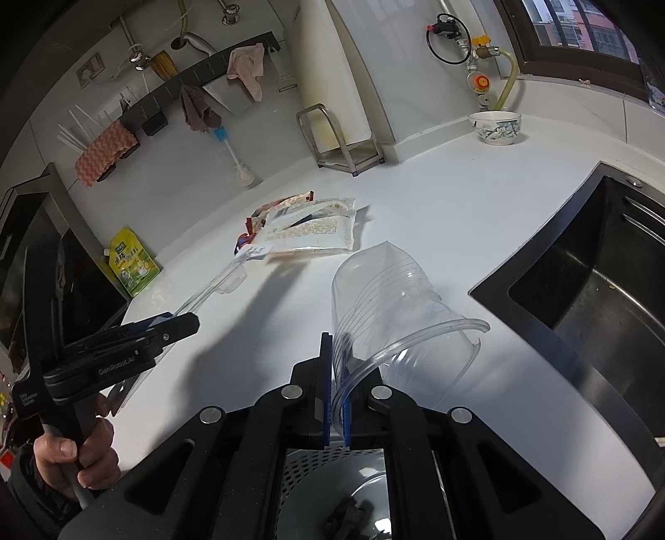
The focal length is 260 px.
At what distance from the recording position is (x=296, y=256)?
33.7cm

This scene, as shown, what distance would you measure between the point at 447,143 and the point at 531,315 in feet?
1.541

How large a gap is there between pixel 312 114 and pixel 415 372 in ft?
1.914

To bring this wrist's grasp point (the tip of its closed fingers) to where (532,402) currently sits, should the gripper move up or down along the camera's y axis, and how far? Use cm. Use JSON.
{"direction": "down", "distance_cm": 3.5}

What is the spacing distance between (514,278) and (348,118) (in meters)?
0.376

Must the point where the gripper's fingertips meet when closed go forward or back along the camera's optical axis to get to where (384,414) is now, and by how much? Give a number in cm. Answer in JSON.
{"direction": "back", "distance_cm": 5.5}

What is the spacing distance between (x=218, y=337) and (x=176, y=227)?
48.6 cm

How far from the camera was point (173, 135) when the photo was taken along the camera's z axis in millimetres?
472

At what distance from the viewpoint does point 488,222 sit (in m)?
0.238

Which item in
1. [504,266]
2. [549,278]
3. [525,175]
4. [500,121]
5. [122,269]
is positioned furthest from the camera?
[122,269]

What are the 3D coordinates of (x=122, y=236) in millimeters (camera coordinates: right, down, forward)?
(-595, -134, 529)

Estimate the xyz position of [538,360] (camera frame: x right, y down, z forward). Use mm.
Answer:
(135, 51, 123)

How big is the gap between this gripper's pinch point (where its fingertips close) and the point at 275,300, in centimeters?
16.9

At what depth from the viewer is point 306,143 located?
618 millimetres

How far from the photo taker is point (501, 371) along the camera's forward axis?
0.132 metres

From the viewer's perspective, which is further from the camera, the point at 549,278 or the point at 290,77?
the point at 290,77

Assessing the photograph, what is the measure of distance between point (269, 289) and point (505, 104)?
0.643 metres

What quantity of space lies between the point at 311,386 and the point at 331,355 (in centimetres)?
2.1

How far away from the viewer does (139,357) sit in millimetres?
117

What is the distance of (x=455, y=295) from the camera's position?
0.629 ft

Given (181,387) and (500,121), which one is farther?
(500,121)

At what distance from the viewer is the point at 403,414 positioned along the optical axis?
2.73 inches

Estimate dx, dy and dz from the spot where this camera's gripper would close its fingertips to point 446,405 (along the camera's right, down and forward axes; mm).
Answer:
(69, 39, 6)

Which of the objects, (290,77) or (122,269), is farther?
(122,269)

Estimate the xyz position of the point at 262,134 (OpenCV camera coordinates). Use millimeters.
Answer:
(-183, -386, 562)

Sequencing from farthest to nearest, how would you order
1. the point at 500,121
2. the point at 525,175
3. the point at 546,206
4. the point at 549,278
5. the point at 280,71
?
1. the point at 280,71
2. the point at 500,121
3. the point at 525,175
4. the point at 546,206
5. the point at 549,278

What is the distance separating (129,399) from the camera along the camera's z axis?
251mm
